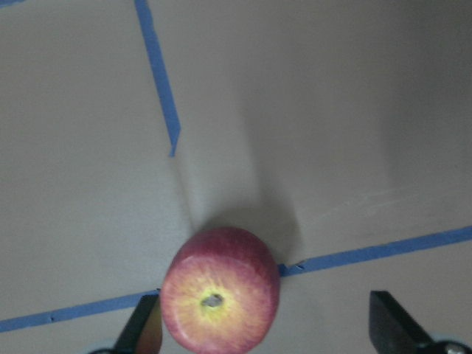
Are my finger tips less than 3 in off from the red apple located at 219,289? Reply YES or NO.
YES.
